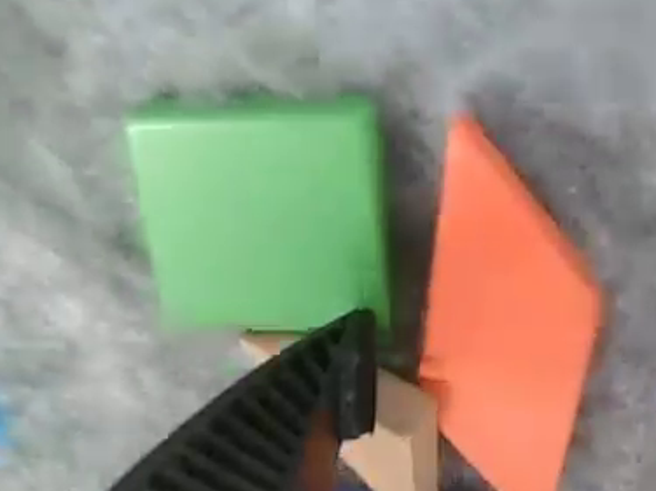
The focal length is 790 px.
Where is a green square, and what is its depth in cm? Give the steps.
Location: (263, 189)
Opposite edges: (142, 220), (383, 210)
Span in the image = √((383 − 142)² + (220 − 210)²) = 241 px
True span ≈ 3.7 cm
Depth = focal length × true span / span in the image = 790 × 3.7 / 241 = 12.1 cm
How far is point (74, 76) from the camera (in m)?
0.117
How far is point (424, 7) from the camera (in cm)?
10.9
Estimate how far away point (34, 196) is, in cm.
12.7
